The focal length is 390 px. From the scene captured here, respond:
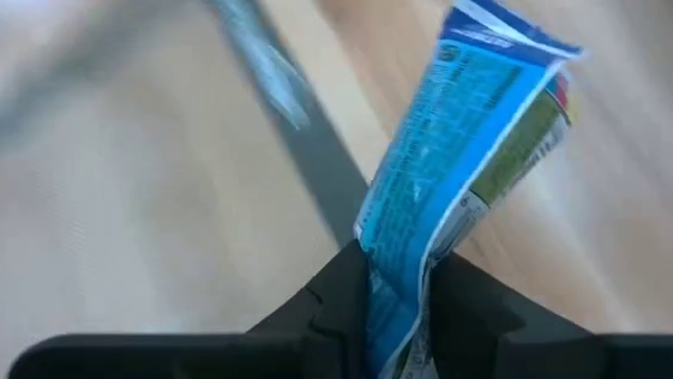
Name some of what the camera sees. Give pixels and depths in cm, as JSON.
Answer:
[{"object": "blue granola bar", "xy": [474, 125], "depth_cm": 7.4}]

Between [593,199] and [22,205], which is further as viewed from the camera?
[22,205]

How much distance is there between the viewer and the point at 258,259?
17.9 cm

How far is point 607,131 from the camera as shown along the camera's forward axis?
14.1 centimetres

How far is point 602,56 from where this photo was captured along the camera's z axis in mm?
146

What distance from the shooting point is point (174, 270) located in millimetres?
193

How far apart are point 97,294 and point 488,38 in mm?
218

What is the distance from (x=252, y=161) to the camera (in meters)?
0.189

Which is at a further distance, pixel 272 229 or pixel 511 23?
pixel 272 229

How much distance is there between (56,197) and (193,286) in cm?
10.8

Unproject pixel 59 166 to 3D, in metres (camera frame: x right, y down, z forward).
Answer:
(-0.160, -0.014, 0.232)

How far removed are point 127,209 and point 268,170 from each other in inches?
3.28

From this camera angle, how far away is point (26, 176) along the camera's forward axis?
0.239m

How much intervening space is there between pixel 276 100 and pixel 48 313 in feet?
0.551

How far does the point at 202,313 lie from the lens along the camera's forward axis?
0.184 meters

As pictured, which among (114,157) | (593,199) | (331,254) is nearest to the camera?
(593,199)

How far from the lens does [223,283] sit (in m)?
0.183

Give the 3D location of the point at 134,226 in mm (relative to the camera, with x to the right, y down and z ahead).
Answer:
(-104, 19, 206)
